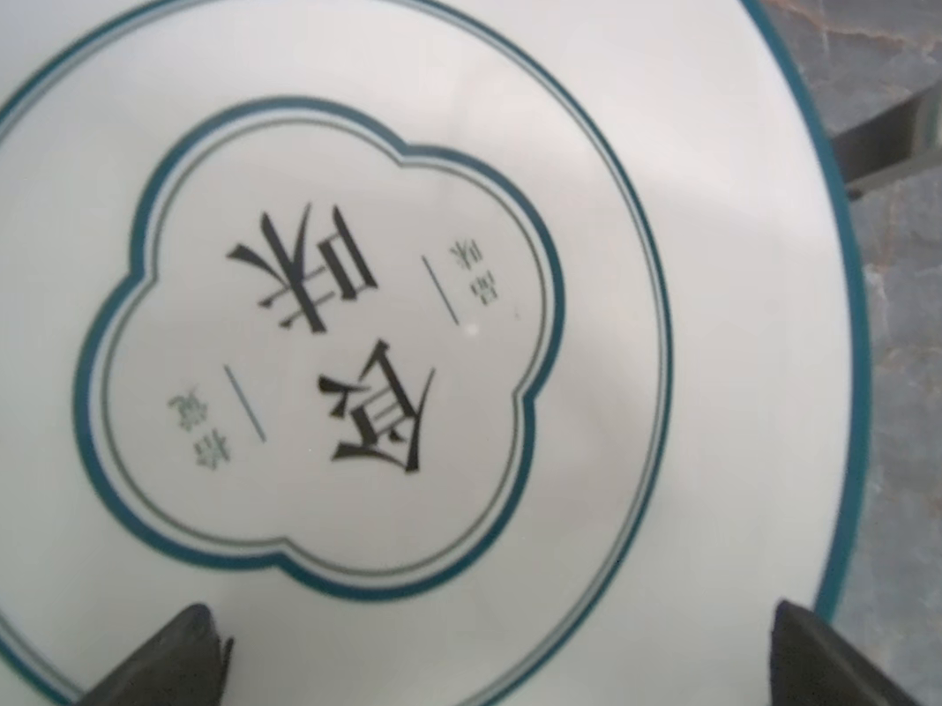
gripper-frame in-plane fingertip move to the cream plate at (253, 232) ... left 4 cm, up 5 cm
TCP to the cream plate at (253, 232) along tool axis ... 4 cm
